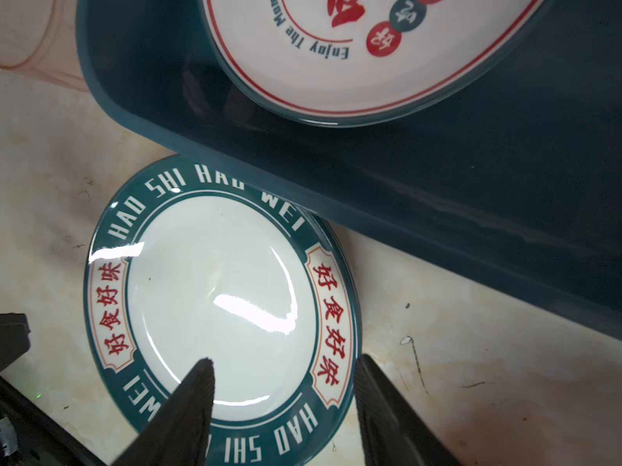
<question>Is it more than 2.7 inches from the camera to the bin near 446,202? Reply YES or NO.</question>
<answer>YES</answer>
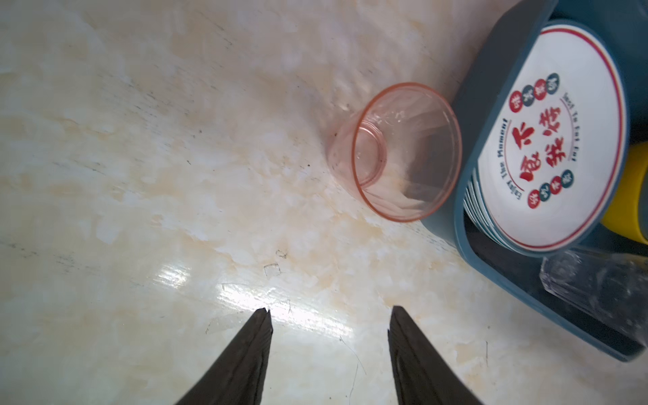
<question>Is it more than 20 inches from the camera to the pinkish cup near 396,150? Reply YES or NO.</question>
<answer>NO</answer>
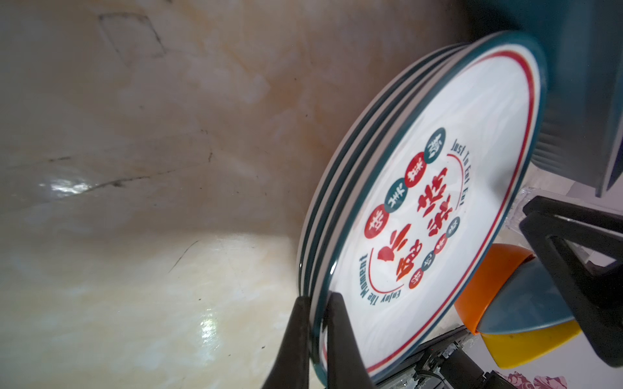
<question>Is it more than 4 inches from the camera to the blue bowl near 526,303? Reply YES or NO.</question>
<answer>YES</answer>
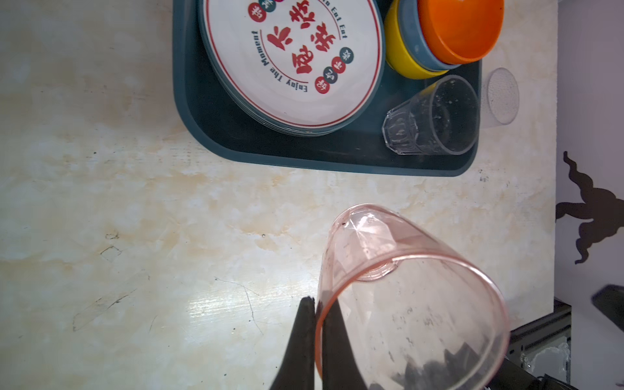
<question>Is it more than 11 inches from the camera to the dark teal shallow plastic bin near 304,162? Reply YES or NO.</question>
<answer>NO</answer>
